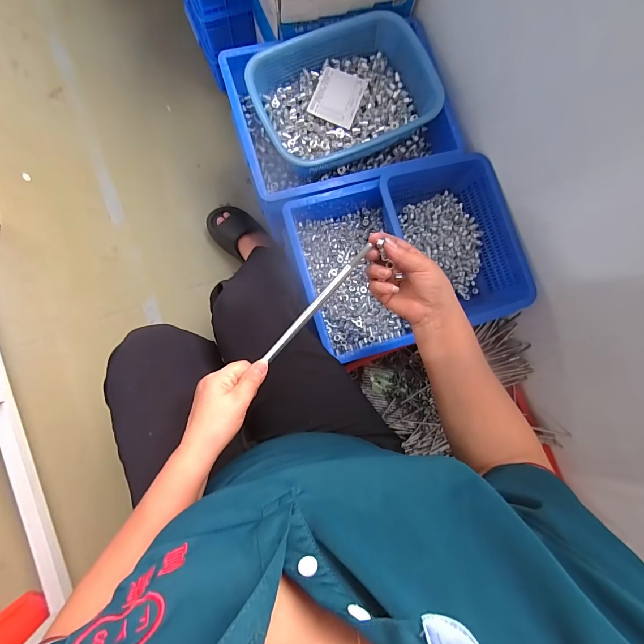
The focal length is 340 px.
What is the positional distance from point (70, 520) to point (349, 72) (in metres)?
1.18

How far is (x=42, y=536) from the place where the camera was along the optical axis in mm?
667

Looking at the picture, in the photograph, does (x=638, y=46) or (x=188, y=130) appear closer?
(x=638, y=46)

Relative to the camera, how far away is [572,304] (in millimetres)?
602

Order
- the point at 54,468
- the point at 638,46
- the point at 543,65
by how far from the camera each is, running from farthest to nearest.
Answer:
the point at 54,468 → the point at 543,65 → the point at 638,46

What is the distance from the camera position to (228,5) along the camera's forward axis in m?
0.74

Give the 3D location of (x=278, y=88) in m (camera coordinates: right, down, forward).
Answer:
(-0.089, -0.472, 0.678)

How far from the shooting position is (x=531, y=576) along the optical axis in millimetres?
174

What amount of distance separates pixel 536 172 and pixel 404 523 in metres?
0.66

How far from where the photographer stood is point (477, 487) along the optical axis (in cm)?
22.9

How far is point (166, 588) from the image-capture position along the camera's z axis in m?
0.20

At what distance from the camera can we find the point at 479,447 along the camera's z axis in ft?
1.23

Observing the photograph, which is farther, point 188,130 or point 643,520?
point 188,130

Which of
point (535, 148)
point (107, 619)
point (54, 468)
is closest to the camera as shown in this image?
point (107, 619)

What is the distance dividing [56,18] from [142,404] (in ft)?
3.78

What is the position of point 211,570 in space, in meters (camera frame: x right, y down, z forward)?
(-0.066, 0.148, 0.200)

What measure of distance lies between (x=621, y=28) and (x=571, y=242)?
0.28 metres

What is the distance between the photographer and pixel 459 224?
689 mm

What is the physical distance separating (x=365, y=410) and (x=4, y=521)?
0.99 metres

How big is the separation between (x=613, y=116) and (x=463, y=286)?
1.091 ft

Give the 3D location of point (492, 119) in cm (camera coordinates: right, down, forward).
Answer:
(33.7, -40.1, 66.4)

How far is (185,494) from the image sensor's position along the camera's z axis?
1.108ft
